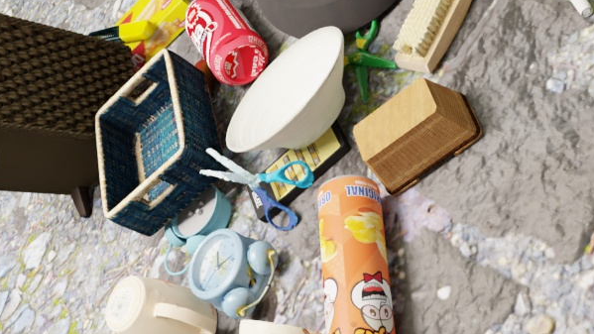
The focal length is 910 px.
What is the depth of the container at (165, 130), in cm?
110.3
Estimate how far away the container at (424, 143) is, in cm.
88.5
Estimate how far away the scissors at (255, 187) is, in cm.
99.7
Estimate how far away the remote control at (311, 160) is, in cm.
101.6
